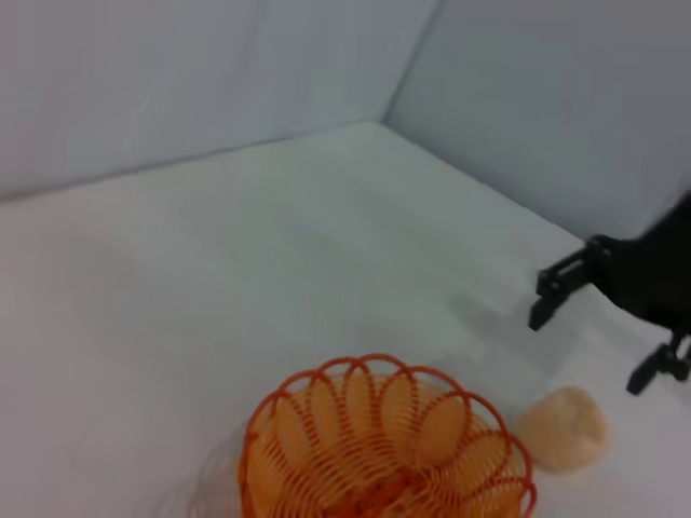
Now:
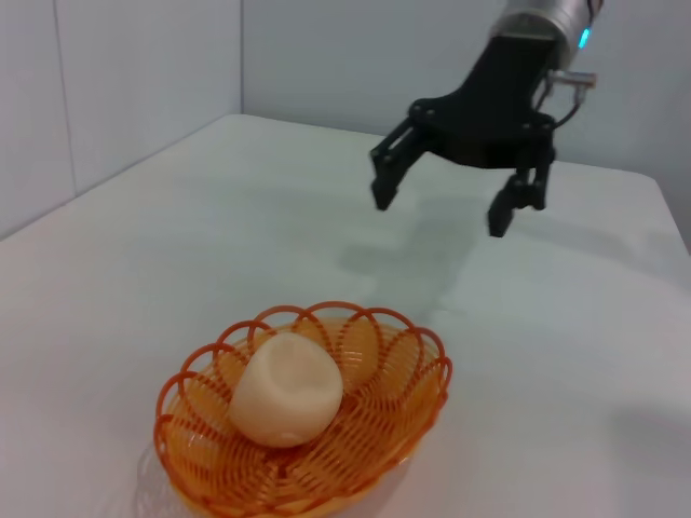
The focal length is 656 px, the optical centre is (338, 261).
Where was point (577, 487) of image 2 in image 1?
out of view
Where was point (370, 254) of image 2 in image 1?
[469, 320]
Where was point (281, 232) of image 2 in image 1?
[390, 263]
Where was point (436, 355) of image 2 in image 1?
[520, 473]
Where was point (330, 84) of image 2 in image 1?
[481, 130]
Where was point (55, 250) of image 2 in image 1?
[182, 199]
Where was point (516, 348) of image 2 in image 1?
[588, 484]
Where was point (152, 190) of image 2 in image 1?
[284, 171]
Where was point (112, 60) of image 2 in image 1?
[299, 38]
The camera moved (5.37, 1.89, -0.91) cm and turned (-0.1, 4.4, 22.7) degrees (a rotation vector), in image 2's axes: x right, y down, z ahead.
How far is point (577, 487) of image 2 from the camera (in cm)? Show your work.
Same point in image 1: out of view, so can't triangulate
Depth ≈ 36.8 cm
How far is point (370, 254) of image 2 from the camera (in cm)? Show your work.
Same point in image 1: (469, 320)
Lens distortion: small
Without the rotation = (469, 320) rotated by (0.1, -4.4, -22.7) degrees = (431, 273)
Shift in x = 431 − 370 = 61 px
Pixels from centre = 431 − 338 = 93 px
Depth = (focal length × move right − pixels from centre × move ahead) / shift = (656 × 5.37 − 93 × (-0.91)) / 61 = (3522.72 − (-84.63)) / 61 = 3607.35 / 61 = 59.1 cm
